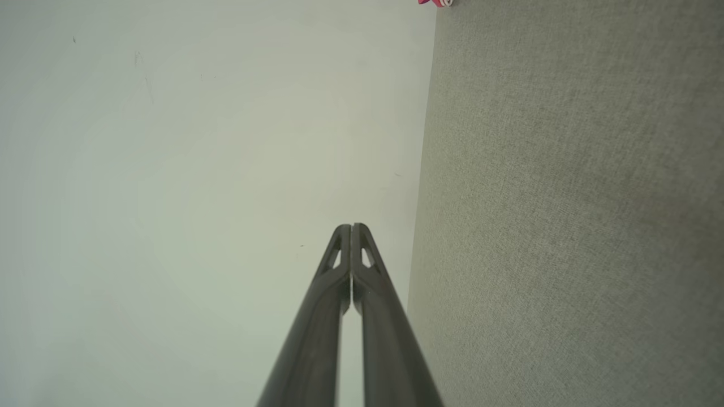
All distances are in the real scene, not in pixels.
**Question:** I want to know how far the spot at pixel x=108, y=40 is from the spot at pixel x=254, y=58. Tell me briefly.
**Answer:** Roughly 19.9 cm in a straight line.

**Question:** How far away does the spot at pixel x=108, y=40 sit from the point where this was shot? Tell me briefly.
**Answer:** Depth: 37.6 cm.

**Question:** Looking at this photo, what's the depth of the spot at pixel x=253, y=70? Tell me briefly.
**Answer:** The camera is 46.4 cm from the spot at pixel x=253, y=70.

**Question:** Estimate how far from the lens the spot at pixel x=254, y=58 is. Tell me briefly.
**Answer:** Its depth is about 45.8 cm.

